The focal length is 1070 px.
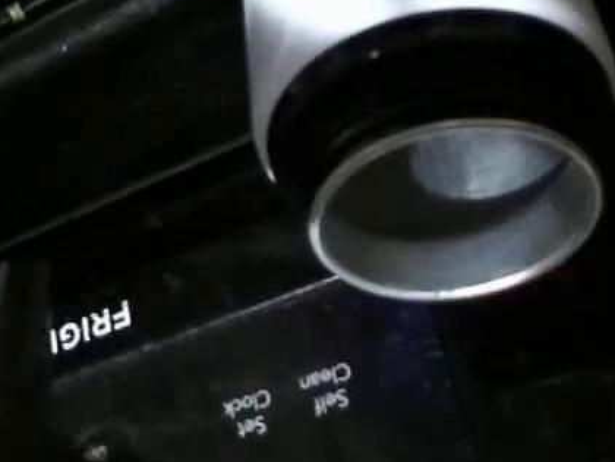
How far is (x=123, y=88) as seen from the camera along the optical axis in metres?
0.417

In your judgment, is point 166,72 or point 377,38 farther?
point 166,72

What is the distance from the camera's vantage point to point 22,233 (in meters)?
0.401

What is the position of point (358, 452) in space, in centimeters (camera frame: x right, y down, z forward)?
(1.2, 5.5, 27.6)

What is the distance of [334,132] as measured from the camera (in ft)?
0.670

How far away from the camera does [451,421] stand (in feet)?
0.885

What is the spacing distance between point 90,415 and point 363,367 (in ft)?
0.278

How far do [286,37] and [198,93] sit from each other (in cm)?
18.8

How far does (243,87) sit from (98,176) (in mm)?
65

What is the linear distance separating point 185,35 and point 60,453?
33.0cm

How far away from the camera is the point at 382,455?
27.4 cm

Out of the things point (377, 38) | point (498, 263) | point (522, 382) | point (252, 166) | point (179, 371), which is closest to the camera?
point (377, 38)

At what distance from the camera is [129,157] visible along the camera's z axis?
0.399 m

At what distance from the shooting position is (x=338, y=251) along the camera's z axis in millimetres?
218

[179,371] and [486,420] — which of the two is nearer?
[486,420]

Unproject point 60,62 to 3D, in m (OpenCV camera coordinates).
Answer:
(-0.103, -0.071, 0.439)

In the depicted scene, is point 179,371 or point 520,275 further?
point 179,371

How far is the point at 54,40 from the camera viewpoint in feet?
1.435

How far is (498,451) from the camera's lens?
0.263 metres

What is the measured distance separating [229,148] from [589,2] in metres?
0.183

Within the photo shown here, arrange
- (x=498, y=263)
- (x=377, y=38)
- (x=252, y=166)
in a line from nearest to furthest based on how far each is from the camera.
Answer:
(x=377, y=38), (x=498, y=263), (x=252, y=166)

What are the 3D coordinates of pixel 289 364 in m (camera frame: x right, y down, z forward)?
(-0.006, 0.036, 0.292)

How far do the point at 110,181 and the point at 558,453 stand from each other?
0.203 meters
